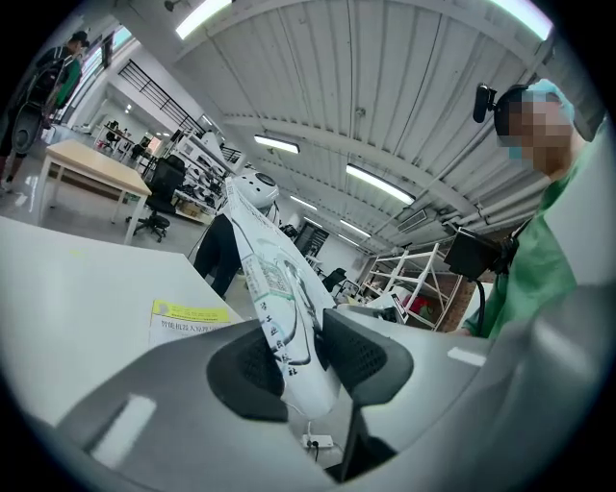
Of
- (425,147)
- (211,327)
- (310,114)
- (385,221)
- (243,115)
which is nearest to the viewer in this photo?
(211,327)

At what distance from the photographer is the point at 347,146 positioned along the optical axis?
2.06 metres

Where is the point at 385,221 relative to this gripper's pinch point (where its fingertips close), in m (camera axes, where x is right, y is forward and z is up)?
(2.064, 3.412, 0.642)

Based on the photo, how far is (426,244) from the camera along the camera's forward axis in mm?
3035

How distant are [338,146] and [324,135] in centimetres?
30.1

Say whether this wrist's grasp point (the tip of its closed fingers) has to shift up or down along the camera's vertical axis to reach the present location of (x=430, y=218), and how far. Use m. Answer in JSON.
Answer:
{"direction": "up", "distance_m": 0.530}

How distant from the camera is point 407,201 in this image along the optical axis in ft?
6.73

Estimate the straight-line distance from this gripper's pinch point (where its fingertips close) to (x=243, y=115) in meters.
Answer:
4.08

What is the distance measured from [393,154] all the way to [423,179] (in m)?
0.58

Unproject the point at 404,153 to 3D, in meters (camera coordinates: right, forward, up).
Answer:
(1.309, 1.534, 1.213)

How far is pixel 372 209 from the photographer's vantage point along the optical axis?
3.43m

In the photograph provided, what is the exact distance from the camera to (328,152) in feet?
8.10

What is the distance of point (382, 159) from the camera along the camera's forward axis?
1881 mm

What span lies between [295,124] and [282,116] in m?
0.28

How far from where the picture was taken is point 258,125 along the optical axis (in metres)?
2.55

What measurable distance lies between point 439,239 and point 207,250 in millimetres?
4076

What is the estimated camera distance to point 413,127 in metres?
1.13

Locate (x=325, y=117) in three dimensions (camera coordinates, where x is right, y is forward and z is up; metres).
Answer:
(0.281, 1.726, 1.859)

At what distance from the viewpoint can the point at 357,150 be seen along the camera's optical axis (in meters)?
2.03

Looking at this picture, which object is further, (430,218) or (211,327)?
(430,218)

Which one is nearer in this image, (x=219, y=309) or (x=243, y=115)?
(x=219, y=309)

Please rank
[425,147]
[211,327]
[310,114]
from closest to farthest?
[211,327] → [425,147] → [310,114]

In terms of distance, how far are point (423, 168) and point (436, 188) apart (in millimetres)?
400

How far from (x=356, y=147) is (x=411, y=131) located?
0.92m

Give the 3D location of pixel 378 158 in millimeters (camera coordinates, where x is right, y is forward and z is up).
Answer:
(1109, 1911, 1325)

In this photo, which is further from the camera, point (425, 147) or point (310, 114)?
point (310, 114)

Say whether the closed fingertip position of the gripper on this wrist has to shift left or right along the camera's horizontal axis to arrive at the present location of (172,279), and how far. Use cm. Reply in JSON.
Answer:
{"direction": "left", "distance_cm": 40.8}
